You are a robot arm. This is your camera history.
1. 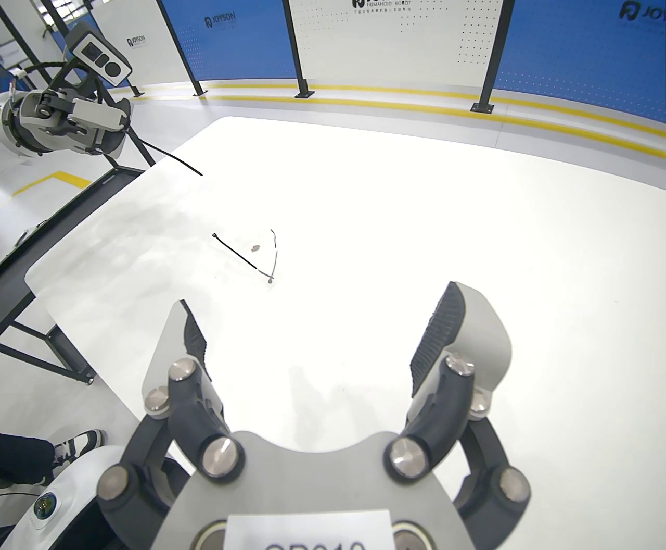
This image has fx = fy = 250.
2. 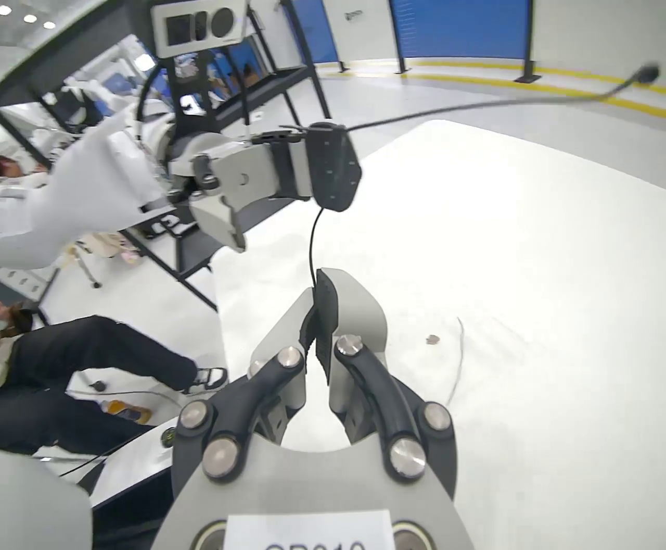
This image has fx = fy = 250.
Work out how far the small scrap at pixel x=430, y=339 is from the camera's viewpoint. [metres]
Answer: 0.268 m
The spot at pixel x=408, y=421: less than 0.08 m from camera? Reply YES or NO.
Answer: YES
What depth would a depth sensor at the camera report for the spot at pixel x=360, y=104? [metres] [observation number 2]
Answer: 2.147 m
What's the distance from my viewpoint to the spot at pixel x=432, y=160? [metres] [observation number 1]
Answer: 0.417 m
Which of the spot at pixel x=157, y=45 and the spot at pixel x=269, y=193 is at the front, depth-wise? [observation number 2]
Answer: the spot at pixel x=157, y=45
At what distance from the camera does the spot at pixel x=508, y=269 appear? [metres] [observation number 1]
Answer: 0.282 m
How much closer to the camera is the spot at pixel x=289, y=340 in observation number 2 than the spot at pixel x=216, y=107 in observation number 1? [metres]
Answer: 2.034 m
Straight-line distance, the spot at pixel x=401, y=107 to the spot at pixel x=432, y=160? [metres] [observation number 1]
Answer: 1.541 m
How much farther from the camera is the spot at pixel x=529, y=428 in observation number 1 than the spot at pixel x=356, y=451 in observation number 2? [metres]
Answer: 0.133 m
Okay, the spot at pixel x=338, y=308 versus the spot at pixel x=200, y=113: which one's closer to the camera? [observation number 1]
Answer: the spot at pixel x=338, y=308
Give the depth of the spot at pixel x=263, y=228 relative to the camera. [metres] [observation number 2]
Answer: 0.512 m
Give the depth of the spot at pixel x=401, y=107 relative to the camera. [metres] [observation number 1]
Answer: 1.639 m
